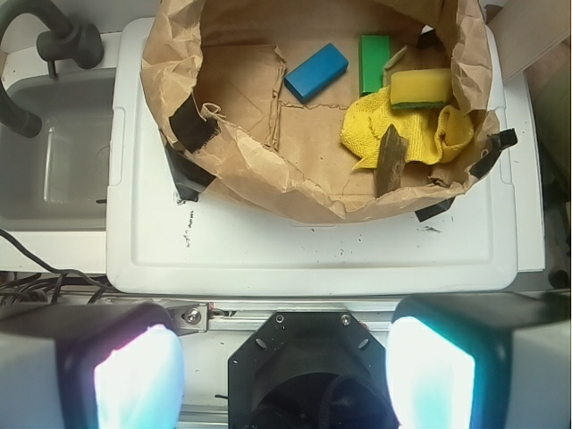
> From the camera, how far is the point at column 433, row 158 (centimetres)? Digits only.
25.8
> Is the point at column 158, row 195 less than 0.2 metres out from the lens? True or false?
False
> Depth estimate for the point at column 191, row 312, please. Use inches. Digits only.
10.8
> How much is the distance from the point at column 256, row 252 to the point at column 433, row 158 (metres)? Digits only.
0.183
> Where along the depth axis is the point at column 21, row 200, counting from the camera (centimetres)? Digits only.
32.1
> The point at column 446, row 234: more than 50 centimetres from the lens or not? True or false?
False
